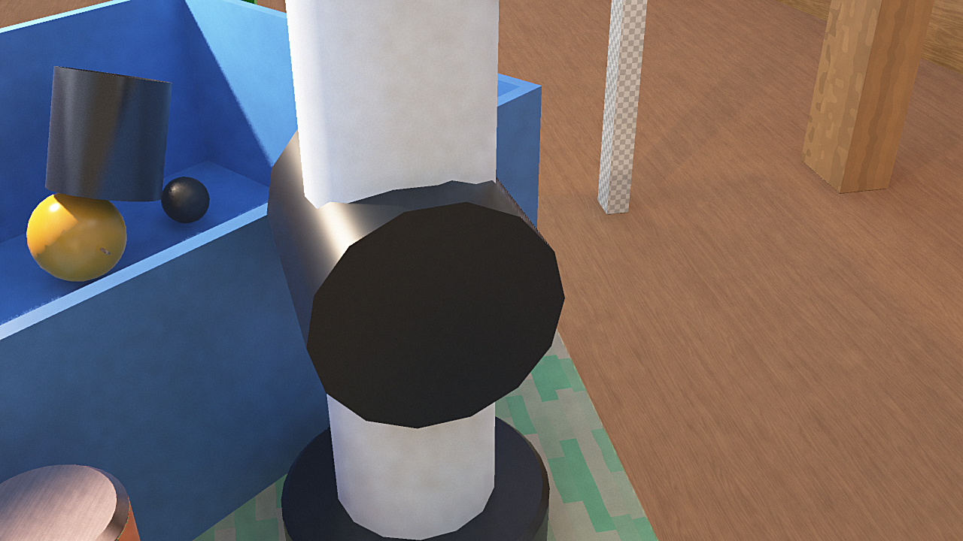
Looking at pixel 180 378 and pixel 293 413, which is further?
pixel 293 413

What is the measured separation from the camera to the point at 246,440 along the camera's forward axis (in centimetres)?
53.0

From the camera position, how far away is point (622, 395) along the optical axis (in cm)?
187.6

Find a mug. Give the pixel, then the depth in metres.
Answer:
(107, 135), 0.685 metres

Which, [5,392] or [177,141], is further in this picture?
[177,141]

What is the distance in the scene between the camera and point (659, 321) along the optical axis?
6.869 feet

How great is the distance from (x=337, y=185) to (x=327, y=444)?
20.6 cm

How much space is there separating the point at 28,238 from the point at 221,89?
0.232 meters

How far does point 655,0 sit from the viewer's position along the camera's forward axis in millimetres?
4188

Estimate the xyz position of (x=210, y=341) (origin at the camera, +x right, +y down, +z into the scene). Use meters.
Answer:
(-0.137, 0.036, 0.484)

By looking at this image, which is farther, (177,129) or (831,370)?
(831,370)

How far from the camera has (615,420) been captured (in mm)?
1814

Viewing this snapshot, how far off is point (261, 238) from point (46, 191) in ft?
1.364

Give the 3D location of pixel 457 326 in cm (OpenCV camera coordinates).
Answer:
(-1.0, 2.3, 39.5)

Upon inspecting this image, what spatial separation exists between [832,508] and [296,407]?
4.322 ft

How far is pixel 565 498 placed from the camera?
1.804 ft

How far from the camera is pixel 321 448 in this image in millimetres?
535

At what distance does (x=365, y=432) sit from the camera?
17.63 inches
